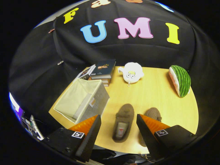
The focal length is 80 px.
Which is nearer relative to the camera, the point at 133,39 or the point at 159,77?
the point at 159,77

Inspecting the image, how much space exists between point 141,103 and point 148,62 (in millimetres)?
591

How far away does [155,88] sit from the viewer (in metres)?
0.45

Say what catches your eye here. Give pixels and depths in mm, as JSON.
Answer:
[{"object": "storage box", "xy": [82, 100], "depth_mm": 494}, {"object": "watermelon cushion", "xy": [182, 80], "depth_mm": 301}, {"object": "plush toy", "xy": [132, 73], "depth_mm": 496}]

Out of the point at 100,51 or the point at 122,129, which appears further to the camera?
the point at 100,51

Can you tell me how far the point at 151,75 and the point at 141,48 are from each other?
1.160 ft

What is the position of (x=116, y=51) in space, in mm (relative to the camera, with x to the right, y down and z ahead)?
(69, -399, 767)

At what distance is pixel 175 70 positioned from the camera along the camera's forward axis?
0.35 m

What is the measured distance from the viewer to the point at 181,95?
300 mm

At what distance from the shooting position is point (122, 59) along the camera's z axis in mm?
825

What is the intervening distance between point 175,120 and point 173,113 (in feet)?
0.17

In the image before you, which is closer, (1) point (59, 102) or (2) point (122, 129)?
(2) point (122, 129)

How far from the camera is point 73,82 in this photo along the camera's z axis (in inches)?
17.58

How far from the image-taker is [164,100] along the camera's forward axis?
13.77 inches

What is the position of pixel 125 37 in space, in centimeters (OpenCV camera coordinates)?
(13.7, -52.8, 62.4)

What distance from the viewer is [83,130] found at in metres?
0.08

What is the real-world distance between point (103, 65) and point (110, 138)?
60.3cm

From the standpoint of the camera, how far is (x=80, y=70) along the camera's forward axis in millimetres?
1112
